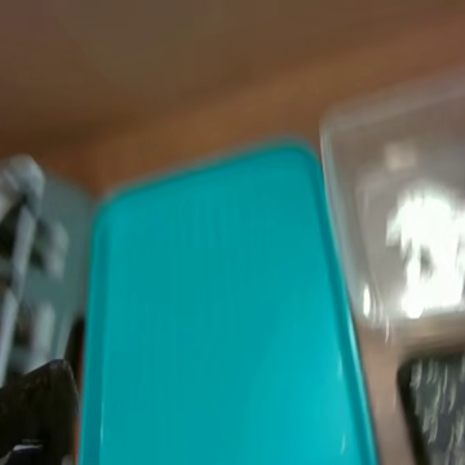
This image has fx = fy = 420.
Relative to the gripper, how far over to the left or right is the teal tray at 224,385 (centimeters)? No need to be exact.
Left 5 centimeters
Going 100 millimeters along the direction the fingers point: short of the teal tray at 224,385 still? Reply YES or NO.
YES
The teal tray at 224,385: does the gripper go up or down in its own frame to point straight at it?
Down
